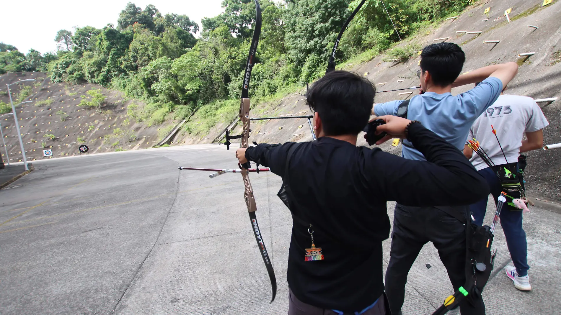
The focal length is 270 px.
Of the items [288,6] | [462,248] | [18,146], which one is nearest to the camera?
[462,248]

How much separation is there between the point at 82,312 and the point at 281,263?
203 cm

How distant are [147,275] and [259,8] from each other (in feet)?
10.2

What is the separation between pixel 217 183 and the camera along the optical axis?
7621 mm

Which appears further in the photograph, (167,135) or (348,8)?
(167,135)

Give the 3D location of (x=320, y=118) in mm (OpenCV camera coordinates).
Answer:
(164, -160, 1111)

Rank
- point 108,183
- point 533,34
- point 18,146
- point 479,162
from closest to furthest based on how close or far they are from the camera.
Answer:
point 479,162 < point 533,34 < point 108,183 < point 18,146

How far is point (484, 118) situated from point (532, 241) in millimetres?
1833

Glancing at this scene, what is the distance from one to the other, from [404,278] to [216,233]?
3.09m

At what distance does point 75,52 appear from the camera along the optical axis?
198ft

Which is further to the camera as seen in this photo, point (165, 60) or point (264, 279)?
point (165, 60)

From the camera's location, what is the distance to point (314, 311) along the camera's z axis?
3.90 ft

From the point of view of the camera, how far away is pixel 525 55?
6512 mm

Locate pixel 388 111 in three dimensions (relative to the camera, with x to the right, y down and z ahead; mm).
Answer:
(678, -286, 1702)

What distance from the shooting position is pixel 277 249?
3.52 m

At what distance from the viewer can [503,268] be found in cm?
257

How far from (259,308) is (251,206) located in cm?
99

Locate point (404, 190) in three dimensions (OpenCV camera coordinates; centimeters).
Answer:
(42, 11, 92)

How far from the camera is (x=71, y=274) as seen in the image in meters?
3.38

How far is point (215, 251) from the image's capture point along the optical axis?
3650 mm

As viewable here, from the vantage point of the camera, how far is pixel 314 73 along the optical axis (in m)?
21.9

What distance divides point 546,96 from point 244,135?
6.04 metres

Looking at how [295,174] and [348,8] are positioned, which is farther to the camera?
[348,8]
